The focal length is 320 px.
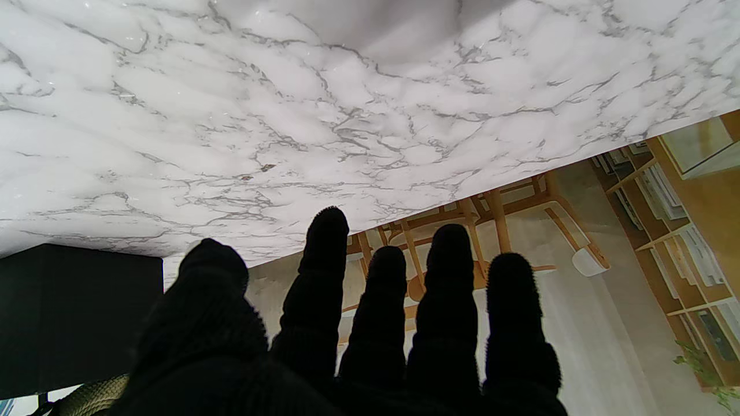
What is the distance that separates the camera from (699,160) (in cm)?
56.1

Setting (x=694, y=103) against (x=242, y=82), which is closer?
(x=242, y=82)

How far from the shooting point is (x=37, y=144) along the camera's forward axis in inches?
7.19

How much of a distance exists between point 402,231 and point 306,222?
289 mm

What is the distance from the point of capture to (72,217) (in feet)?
0.918

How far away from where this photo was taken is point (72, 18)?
120 millimetres

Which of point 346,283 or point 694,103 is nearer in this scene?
point 694,103

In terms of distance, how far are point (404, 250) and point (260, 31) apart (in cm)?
55.1

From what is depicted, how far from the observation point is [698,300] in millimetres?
498

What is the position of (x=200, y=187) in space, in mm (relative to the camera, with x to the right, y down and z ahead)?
(-140, -29, 273)

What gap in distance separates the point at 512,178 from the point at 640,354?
1.215ft

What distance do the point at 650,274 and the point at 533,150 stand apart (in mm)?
394

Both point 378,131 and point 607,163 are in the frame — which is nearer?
point 378,131

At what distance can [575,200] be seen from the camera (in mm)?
595

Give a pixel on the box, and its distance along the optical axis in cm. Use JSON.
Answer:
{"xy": [69, 317], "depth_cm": 34.0}

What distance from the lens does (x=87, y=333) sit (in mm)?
352

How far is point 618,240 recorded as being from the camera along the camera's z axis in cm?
55.6

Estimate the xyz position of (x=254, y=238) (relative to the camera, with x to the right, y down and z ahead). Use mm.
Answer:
(-154, 24, 446)
